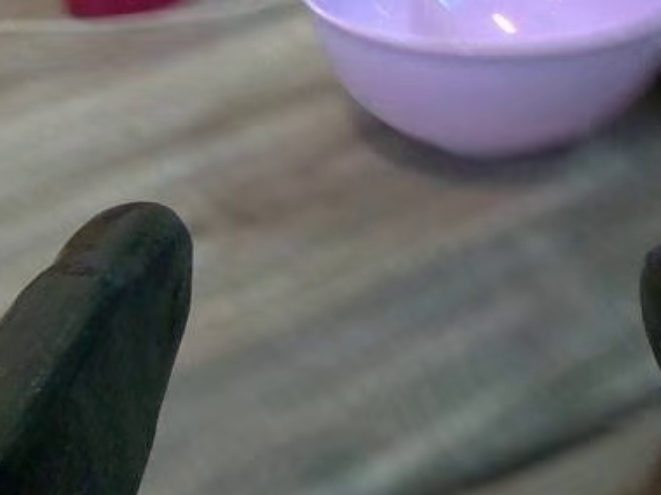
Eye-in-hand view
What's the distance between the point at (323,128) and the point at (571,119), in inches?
Estimated: 3.9 inches.
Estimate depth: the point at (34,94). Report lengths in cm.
Around 33.8 centimeters.
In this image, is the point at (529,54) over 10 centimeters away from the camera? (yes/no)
Yes.
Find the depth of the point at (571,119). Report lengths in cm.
I'd say 24.0 centimeters.
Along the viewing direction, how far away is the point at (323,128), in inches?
That's 11.3 inches.
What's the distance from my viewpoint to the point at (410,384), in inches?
The point at (410,384) sits about 7.5 inches away.
